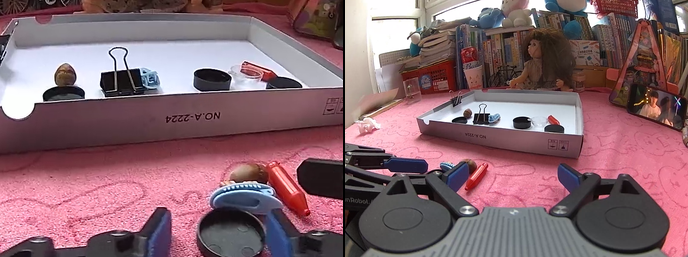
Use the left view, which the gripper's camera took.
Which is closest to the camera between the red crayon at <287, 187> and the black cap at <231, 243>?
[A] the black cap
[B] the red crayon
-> [A] the black cap
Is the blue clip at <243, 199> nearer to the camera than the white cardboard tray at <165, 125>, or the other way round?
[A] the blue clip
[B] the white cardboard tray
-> [A] the blue clip
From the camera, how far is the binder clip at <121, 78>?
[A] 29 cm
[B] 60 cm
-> [A] 29 cm
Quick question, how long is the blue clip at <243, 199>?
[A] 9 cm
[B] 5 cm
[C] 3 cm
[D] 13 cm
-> [C] 3 cm
